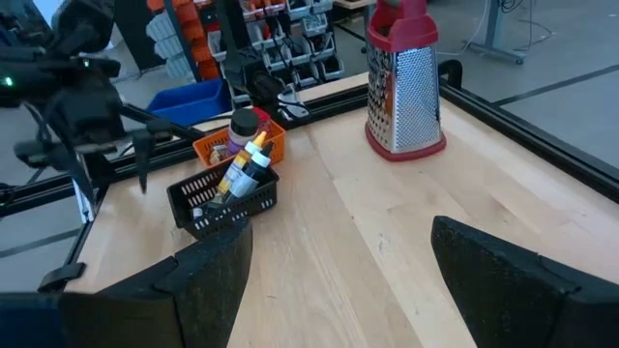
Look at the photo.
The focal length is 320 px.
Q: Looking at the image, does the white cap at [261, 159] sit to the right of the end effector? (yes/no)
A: No
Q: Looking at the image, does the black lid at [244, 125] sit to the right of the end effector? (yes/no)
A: No
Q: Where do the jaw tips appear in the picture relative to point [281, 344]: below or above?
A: Above
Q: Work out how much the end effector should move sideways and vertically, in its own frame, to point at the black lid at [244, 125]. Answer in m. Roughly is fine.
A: 0.12 to the left / 0.05 down
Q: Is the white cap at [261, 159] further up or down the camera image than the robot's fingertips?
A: Up
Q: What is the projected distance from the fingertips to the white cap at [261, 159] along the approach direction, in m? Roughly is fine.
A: 0.36
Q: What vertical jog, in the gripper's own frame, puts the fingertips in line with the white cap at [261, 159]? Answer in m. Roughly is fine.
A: 0.09 down
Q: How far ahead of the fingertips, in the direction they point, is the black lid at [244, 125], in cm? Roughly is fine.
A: 42
